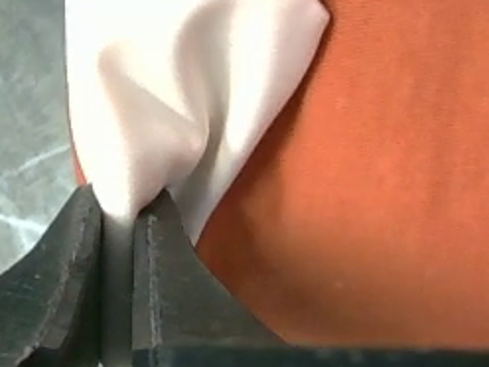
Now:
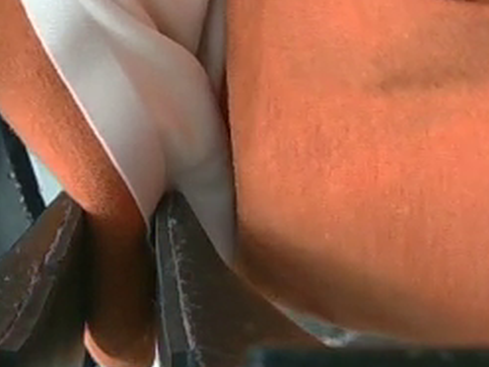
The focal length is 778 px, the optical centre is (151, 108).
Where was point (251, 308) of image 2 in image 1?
on the gripper
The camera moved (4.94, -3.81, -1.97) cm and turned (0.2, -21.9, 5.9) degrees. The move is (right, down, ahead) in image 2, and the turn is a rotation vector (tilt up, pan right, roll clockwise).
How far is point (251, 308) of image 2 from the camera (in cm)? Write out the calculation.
Same point in image 1: it moves with the camera, so can't triangulate
Estimated depth ≈ 8.7 cm
